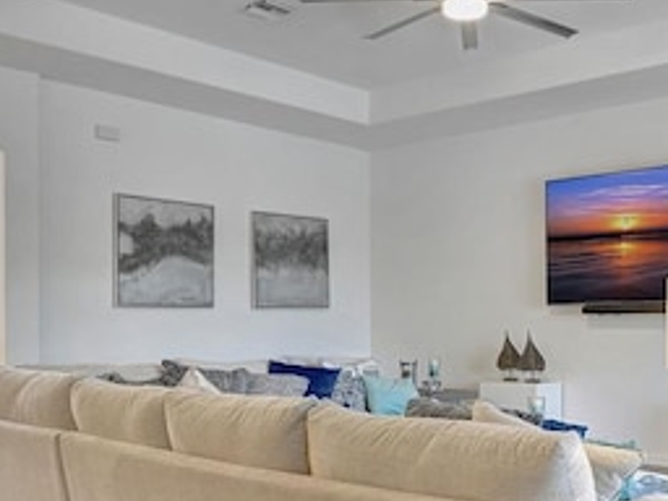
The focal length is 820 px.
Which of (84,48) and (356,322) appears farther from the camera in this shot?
(356,322)

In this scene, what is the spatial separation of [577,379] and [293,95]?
320 centimetres

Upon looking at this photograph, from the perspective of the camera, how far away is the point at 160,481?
3.16 metres

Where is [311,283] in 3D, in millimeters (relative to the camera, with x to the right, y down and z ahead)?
(-170, 316, 7798)

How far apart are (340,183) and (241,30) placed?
2.42 m

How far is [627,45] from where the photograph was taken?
542 centimetres

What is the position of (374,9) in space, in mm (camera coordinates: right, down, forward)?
(287, -1501, 5411)

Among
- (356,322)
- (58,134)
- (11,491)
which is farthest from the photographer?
(356,322)

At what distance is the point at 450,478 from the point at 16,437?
8.44 ft

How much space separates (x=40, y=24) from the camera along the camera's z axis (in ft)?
18.1

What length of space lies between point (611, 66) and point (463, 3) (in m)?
1.92

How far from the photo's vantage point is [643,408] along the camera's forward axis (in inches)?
235

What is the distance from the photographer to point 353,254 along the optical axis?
8.18 meters

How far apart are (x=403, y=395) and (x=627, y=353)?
1.85 m

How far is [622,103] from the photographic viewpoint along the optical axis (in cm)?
618

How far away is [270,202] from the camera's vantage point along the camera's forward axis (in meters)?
7.60

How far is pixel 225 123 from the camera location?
24.1ft

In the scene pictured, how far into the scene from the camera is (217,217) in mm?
7257

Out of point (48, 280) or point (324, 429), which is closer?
point (324, 429)

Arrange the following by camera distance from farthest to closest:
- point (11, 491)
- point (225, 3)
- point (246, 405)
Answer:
point (225, 3) → point (11, 491) → point (246, 405)

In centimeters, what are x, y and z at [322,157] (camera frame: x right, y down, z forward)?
(-7, -84, 799)

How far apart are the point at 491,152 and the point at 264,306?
2398 mm
